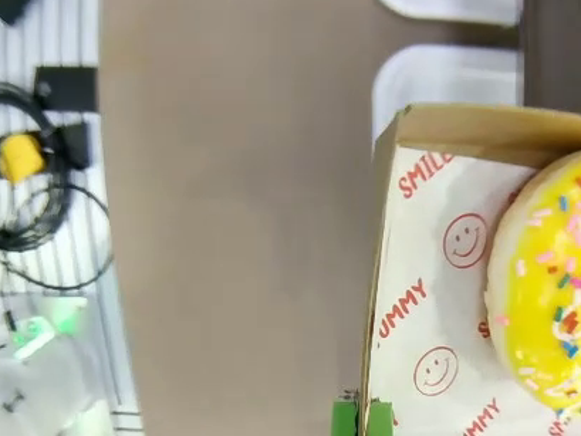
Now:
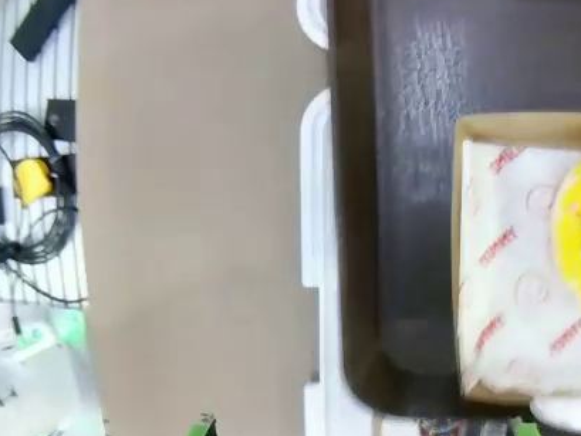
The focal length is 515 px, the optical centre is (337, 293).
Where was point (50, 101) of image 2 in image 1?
[38, 69]
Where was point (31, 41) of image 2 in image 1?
[13, 4]
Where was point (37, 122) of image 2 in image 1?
[24, 93]
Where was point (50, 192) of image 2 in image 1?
[42, 169]
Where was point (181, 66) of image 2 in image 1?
[225, 22]
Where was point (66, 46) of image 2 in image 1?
[53, 7]
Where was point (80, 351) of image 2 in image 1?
[80, 341]
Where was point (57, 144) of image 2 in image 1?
[49, 115]
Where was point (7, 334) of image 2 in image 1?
out of view
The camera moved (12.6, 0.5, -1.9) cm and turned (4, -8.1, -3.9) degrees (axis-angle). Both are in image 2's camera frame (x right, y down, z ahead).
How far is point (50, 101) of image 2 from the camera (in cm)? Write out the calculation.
Same point in image 1: (38, 69)
Lens distortion: too large to triangulate
Depth by eye ≈ 61.1 cm
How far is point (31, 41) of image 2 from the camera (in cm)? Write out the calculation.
Same point in image 1: (13, 4)
Lens distortion: too large to triangulate
Depth by eye ≈ 58.8 cm
